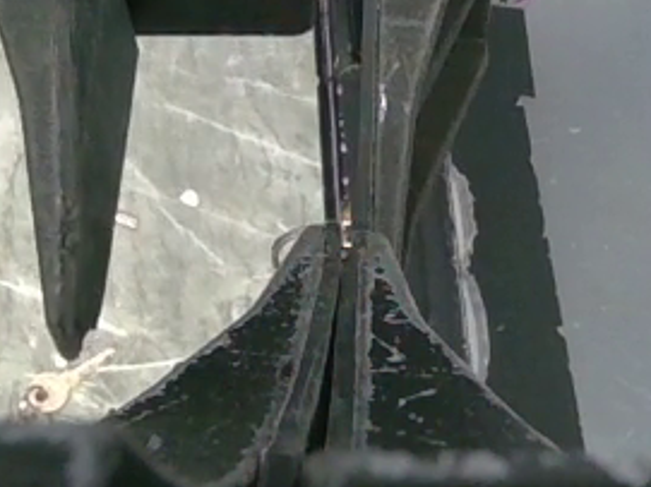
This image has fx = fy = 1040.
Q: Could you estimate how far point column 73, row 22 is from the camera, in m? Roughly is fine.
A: around 0.17 m
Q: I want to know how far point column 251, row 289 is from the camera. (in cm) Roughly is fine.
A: around 55 cm
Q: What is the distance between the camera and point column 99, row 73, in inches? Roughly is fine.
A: around 7 in
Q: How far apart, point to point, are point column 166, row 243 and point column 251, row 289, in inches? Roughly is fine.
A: around 2 in
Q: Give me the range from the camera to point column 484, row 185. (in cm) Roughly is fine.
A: around 59 cm
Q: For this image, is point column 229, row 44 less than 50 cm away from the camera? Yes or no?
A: no
